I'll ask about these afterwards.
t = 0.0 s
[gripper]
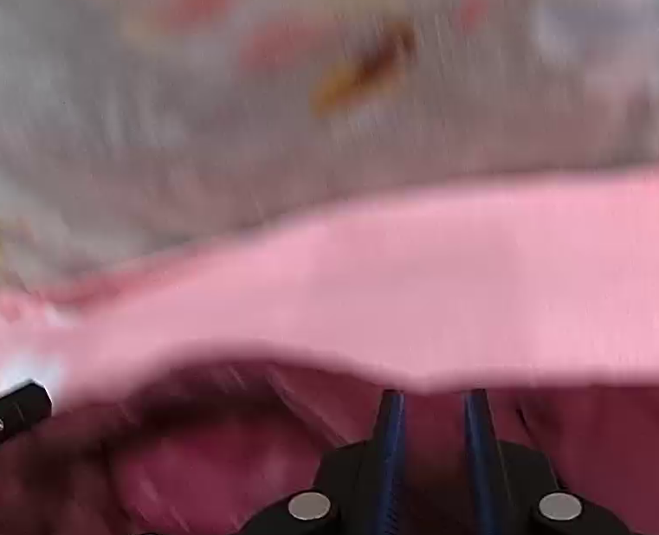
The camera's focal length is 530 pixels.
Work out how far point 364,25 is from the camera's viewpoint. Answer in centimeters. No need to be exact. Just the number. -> 17
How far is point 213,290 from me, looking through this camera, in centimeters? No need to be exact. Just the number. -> 29
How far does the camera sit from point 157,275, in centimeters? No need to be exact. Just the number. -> 33
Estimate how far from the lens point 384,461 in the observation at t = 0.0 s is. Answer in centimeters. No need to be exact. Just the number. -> 9
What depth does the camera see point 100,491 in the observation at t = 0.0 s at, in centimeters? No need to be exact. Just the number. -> 21
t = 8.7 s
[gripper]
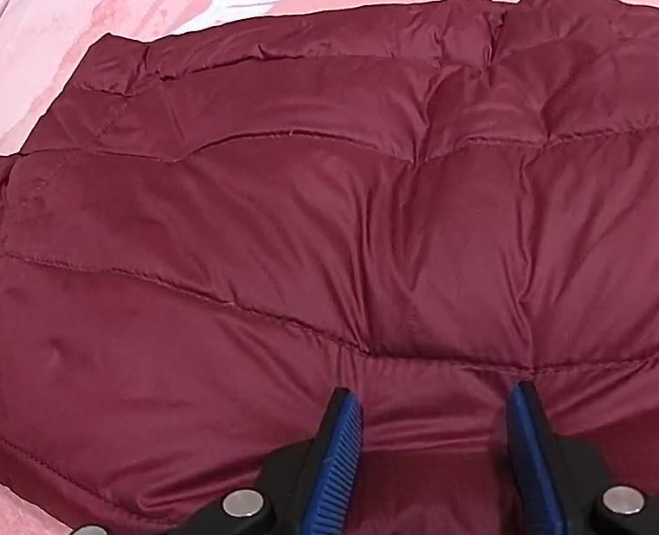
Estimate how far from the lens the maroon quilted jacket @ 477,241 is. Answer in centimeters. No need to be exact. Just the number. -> 13
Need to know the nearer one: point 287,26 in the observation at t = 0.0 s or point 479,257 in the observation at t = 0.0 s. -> point 287,26 in the observation at t = 0.0 s
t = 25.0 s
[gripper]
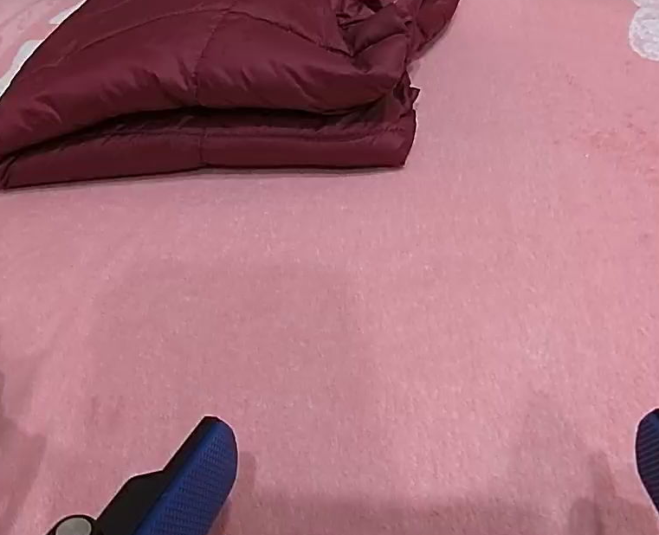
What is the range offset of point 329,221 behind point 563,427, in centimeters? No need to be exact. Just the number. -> 8
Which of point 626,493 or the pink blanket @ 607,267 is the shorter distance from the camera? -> point 626,493
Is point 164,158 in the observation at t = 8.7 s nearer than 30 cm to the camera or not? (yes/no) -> yes
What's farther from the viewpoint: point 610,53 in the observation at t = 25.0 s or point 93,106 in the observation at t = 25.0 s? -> point 610,53 in the observation at t = 25.0 s
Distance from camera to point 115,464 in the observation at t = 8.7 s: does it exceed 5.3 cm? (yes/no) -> yes
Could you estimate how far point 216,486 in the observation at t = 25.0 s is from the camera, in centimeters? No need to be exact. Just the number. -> 11
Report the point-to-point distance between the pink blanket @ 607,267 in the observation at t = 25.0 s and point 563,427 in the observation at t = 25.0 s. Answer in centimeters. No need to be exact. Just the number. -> 7
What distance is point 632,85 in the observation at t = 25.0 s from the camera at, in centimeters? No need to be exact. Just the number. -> 29
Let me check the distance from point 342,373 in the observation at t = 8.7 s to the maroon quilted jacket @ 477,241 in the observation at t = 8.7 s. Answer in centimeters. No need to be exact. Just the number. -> 5
